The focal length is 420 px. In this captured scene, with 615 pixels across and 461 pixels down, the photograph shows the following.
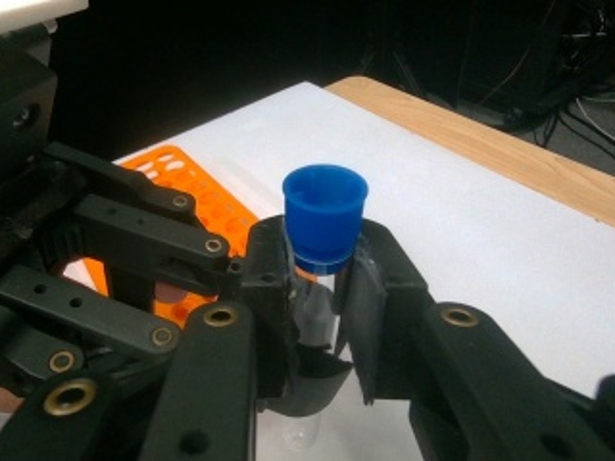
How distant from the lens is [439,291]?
321mm

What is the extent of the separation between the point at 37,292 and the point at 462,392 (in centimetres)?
10.2

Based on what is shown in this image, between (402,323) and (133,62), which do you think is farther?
(133,62)

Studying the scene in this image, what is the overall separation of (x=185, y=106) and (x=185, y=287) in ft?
3.782

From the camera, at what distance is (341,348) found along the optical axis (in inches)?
3.92

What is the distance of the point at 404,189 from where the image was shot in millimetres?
410

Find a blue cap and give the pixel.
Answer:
(325, 216)

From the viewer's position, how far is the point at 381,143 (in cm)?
47.3

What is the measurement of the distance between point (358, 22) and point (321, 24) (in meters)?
0.171

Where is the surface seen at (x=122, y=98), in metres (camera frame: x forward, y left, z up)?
(1.036, 0.478, 0.339)

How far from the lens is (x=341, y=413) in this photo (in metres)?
0.257

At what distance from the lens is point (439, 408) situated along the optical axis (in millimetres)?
70

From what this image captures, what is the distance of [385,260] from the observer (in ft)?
0.271

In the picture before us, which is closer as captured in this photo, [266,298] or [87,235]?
[266,298]

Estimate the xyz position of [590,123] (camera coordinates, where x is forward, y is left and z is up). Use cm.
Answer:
(160.2, -102.9, 39.0)

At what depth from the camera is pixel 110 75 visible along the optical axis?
99.3cm

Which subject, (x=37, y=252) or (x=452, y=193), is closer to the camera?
(x=37, y=252)
